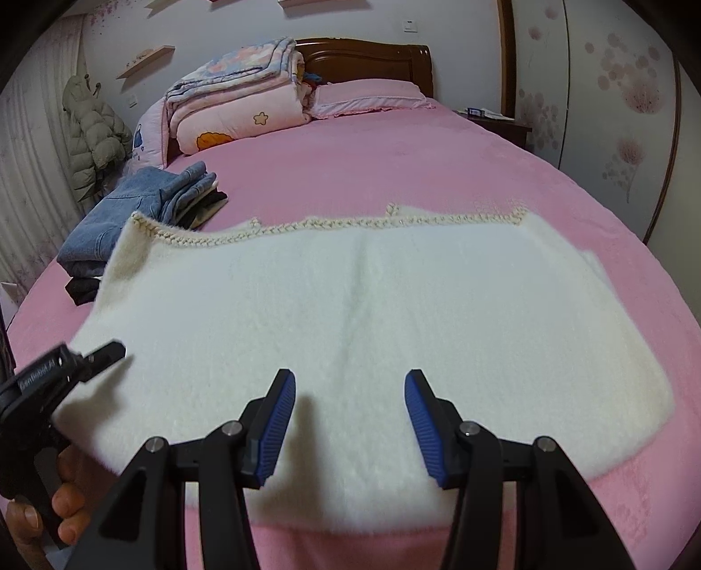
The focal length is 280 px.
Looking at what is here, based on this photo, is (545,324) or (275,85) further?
(275,85)

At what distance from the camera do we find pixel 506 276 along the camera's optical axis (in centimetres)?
22.2

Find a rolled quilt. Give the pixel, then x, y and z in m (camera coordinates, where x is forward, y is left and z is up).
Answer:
(241,98), at (0.924, 0.470, 0.822)

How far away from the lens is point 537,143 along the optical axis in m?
1.27

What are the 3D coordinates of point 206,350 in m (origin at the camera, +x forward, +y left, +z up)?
(0.187, 0.112, -0.050)

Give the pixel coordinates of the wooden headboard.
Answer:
[370,54]

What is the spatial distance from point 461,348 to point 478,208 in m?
0.25

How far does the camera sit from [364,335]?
0.614ft

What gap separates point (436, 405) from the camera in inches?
3.55

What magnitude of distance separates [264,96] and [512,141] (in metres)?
1.37

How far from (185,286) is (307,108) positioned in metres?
1.29

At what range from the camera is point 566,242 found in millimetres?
241

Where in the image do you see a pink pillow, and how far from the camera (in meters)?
(370, 96), 1.152 meters

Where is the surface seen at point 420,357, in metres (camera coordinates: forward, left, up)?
(0.174, -0.047, -0.048)

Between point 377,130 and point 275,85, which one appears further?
point 275,85

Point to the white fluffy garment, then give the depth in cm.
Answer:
[393,318], 20.0 cm

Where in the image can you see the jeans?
(139,206)

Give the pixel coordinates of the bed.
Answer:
[393,171]

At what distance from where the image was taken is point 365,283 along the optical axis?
227 mm

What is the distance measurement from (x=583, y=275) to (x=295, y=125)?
3.895ft

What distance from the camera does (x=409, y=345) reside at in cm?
18.1

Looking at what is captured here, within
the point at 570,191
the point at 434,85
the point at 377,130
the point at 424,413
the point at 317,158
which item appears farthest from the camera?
the point at 434,85

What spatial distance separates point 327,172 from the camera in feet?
1.67
